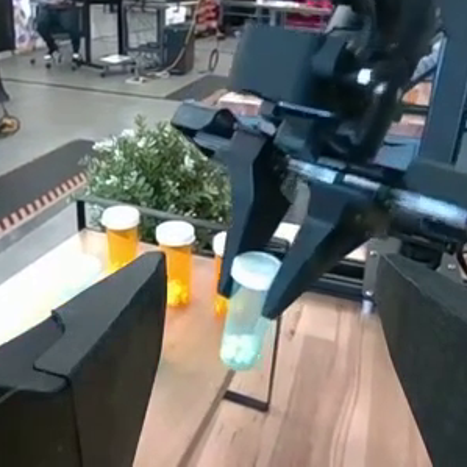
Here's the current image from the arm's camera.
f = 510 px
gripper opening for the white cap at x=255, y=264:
0.022 m
